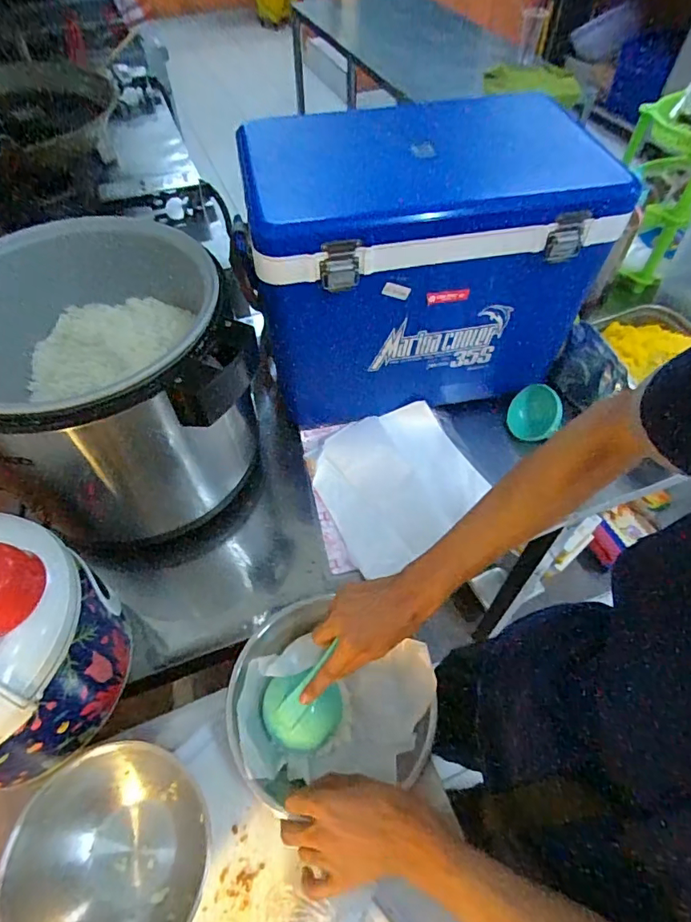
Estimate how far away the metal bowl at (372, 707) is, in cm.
60.2
